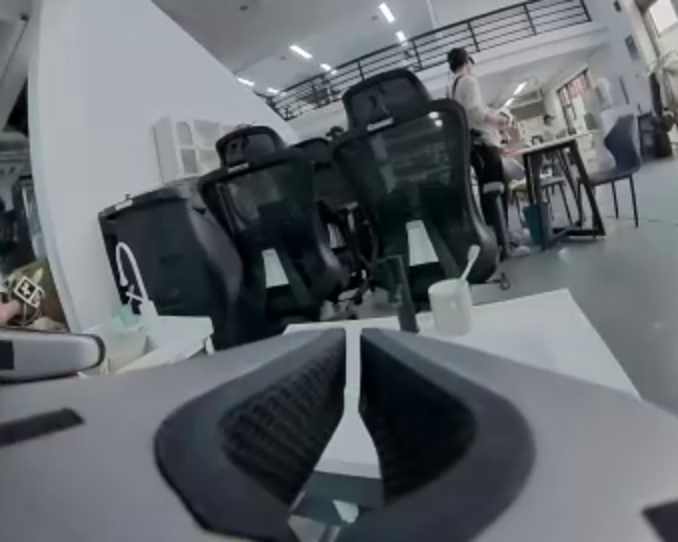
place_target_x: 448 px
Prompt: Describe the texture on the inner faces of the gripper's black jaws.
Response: The inner faces are covered in a dark, ridged, grid-like texture.

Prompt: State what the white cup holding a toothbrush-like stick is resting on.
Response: The white cup is resting on a white tabletop.

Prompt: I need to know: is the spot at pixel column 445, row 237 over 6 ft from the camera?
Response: Nope

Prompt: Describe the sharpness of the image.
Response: Somewhat soft and grainy

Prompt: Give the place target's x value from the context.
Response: 448 px

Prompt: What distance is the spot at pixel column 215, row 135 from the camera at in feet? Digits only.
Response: 9.7

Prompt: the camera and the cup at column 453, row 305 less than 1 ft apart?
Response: Nope

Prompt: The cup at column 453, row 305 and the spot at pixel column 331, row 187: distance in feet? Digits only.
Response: 4.0

